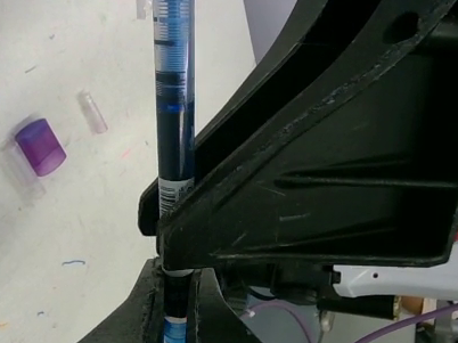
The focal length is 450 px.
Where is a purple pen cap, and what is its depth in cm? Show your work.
Location: (38, 141)
Opposite edges: (27, 124), (54, 169)
Size in the image = √((54 - 27)² + (169 - 124)²) = 52 px
Real size ≈ 3.4 cm
Depth = focal length · real size / size in the image = 450 · 3.4 / 52 = 29.4 cm
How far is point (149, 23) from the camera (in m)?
0.42
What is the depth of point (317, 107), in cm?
10.2
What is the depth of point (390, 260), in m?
0.12
